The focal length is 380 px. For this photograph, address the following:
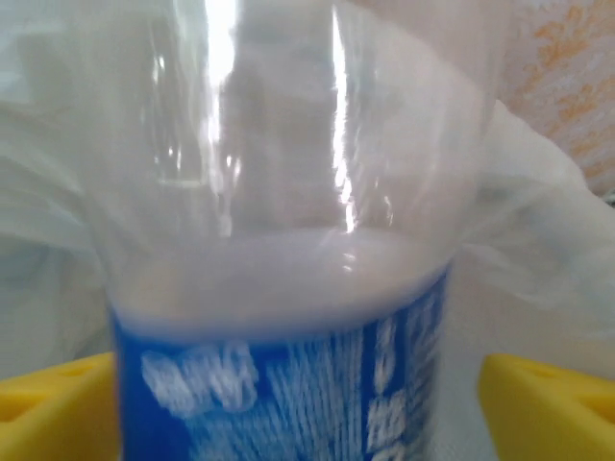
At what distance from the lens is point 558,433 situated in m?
0.066

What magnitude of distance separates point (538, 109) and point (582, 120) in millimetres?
64

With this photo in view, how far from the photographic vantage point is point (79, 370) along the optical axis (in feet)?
0.265

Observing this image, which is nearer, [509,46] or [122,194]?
[122,194]

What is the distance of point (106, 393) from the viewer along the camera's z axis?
0.268ft

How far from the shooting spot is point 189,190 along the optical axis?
5.87 inches

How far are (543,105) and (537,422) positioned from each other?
0.920ft

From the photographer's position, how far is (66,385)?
7.2cm

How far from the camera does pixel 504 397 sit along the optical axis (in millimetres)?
83

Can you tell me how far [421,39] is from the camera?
0.142 metres

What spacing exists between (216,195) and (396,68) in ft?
0.276

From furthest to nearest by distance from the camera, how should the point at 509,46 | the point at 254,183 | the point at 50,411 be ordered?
the point at 509,46, the point at 254,183, the point at 50,411

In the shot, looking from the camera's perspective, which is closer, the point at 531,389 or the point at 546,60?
the point at 531,389

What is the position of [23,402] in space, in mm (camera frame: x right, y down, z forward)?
(-53, 32, 71)

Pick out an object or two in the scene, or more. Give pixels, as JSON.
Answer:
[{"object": "clear bottle", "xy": [288, 288]}, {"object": "blue-labelled bottle", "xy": [288, 375]}]

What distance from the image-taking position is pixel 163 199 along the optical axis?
0.151 meters

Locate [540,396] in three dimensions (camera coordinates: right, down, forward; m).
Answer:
(0.045, 0.031, 0.071)

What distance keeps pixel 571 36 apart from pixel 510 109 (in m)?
0.064
